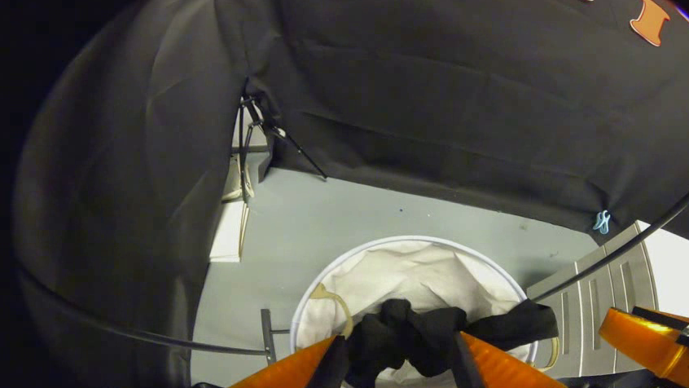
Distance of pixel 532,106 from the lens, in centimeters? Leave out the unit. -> 58
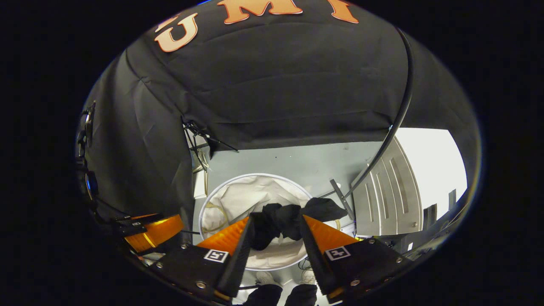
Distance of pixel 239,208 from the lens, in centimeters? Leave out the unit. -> 46
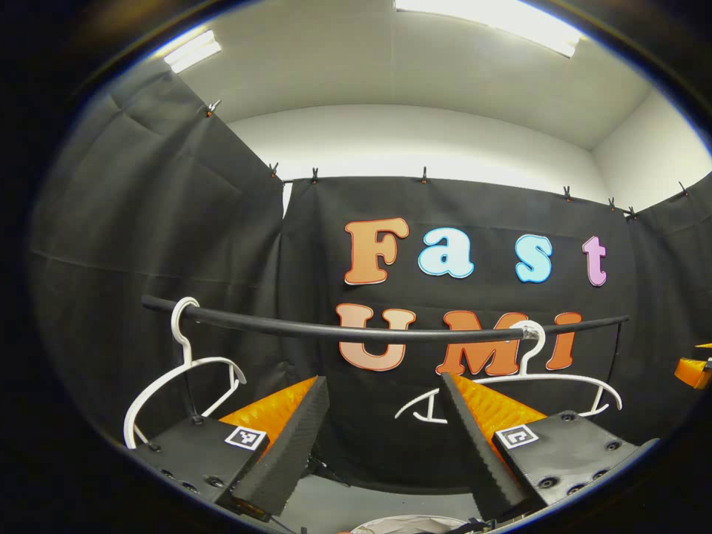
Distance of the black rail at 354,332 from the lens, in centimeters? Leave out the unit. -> 24
